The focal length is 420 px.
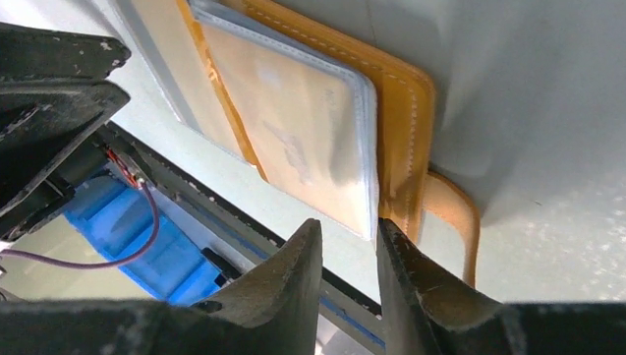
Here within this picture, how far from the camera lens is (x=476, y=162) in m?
0.11

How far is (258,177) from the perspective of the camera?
0.24m

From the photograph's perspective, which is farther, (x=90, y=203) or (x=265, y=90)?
(x=90, y=203)

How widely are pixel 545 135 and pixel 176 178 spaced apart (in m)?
0.38

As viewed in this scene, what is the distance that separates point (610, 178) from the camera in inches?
3.16

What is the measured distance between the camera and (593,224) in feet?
0.30

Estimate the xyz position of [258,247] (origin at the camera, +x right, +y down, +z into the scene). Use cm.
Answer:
(-4.9, 6.4, 39.6)

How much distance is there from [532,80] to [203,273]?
0.82 m

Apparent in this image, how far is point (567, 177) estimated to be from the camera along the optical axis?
8.8 cm

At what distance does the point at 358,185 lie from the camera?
131 mm

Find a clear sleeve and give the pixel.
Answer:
[295,126]

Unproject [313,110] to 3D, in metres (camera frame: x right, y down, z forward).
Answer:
(0.001, -0.019, 0.118)

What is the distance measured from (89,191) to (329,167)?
0.78 meters

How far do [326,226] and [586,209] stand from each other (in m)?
0.14

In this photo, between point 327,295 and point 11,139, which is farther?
point 327,295

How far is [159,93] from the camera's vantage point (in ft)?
0.84

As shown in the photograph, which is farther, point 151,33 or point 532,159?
point 151,33

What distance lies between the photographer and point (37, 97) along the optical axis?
189mm
